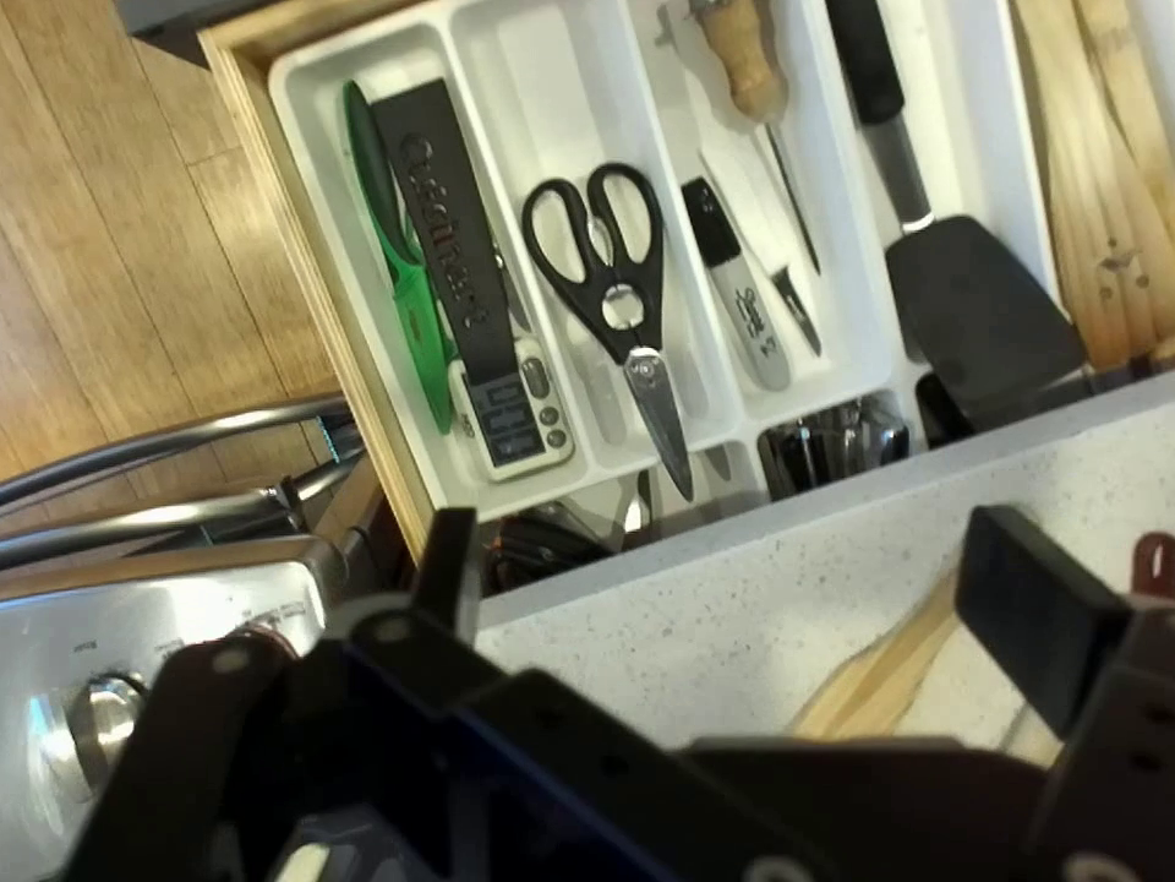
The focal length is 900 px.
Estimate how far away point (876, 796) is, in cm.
8.8
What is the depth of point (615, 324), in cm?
52.3
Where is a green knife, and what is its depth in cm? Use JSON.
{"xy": [432, 350], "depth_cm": 53.8}
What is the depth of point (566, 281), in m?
0.510
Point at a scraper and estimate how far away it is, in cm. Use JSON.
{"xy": [987, 326], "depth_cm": 51.8}
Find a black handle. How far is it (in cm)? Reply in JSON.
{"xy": [862, 56], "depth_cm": 50.3}
